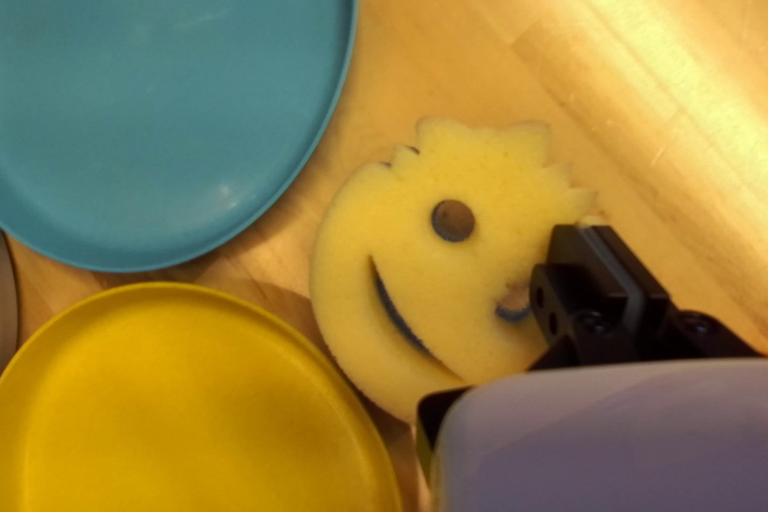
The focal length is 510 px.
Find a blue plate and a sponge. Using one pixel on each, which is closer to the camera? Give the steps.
Blue plate: pixel (141, 114), depth ≈ 27.6 cm
Sponge: pixel (425, 275), depth ≈ 16.3 cm
Comparison: 16.3 < 27.6
Answer: sponge
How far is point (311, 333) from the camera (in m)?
0.267
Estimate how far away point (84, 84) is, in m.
0.282
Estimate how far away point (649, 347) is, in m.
0.116
